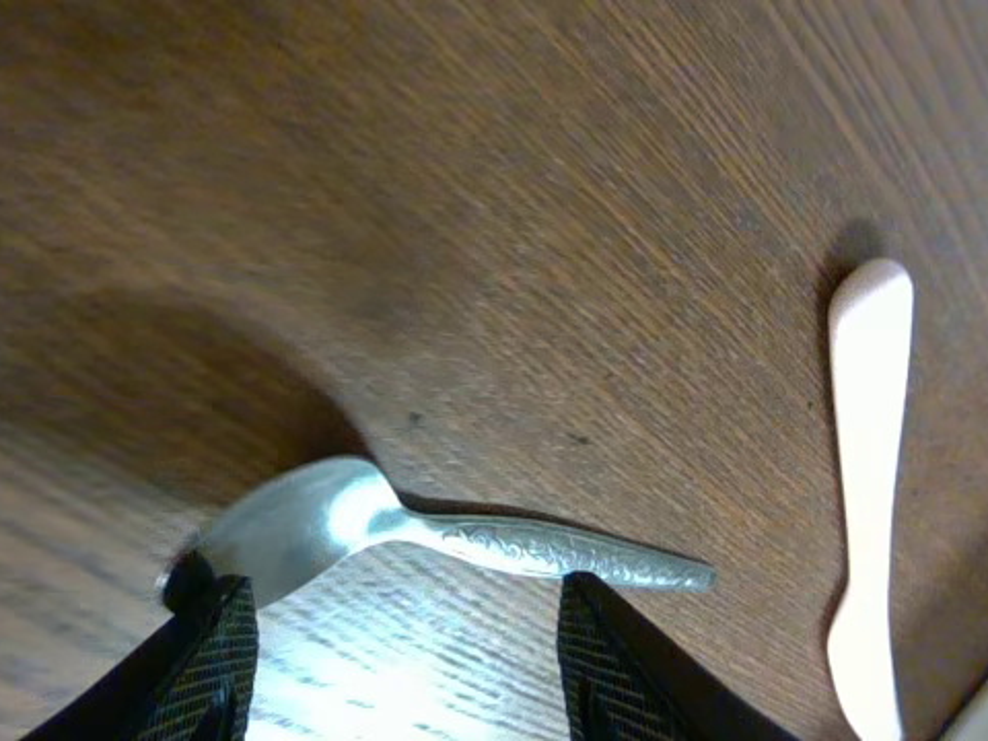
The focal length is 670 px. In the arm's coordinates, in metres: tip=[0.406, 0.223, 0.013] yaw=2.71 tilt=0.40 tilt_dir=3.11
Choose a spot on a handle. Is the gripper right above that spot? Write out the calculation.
Handle: at (521, 546)
Where the gripper would land: (358, 530)
Gap right in the image ~ 0.034 m
Gap up in the image ~ -0.012 m
Image right, in the arm's axes = (cos(yaw), sin(yaw)) = (cos(2.71), sin(2.71)) = (-0.908, 0.418)
Image up, in the arm's axes = (-sin(yaw), cos(yaw)) = (-0.418, -0.908)
Move = gap right * image right + gap up * image up = 0.034 * (-0.908, 0.418) + (-0.012) * (-0.418, -0.908) = (-0.026, 0.025) m
Goal = tip + move = (0.406, 0.223) + (-0.026, 0.025) = (0.380, 0.248) m
Distance to move = sqrt((-0.026)**2 + 0.025**2) = 0.036 m
Lined up (within 0.02 m)? 0.036 >= 0.02, so no
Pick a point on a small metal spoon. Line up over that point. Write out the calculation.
Small metal spoon: at (330, 511)
Where the gripper would land: (358, 530)
Gap right in the image ~ -0.006 m
Gap up in the image ~ 0.005 m
Image right, in the arm's axes = (cos(yaw), sin(yaw)) = (cos(2.71), sin(2.71)) = (-0.908, 0.418)
Image up, in the arm's axes = (-sin(yaw), cos(yaw)) = (-0.418, -0.908)
Move = gap right * image right + gap up * image up = -0.006 * (-0.908, 0.418) + 0.005 * (-0.418, -0.908) = (0.003, -0.007) m
Goal = tip + move = (0.406, 0.223) + (0.003, -0.007) = (0.409, 0.216) m
Distance to move = sqrt(0.003**2 + (-0.007)**2) = 0.008 m
Lined up already (within 0.02 m)? 0.008 < 0.02, so yes
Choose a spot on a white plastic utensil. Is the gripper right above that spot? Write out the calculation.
White plastic utensil: at (873, 297)
Where the gripper would land: (358, 530)
Gap right in the image ~ 0.115 m
Gap up in the image ~ 0.034 m
Image right, in the arm's axes = (cos(yaw), sin(yaw)) = (cos(2.71), sin(2.71)) = (-0.908, 0.418)
Image up, in the arm's axes = (-sin(yaw), cos(yaw)) = (-0.418, -0.908)
Move = gap right * image right + gap up * image up = 0.115 * (-0.908, 0.418) + 0.034 * (-0.418, -0.908) = (-0.119, 0.017) m
Goal = tip + move = (0.406, 0.223) + (-0.119, 0.017) = (0.287, 0.240) m
Distance to move = sqrt((-0.119)**2 + 0.017**2) = 0.120 m
Lined up (within 0.02 m)? 0.120 >= 0.02, so no
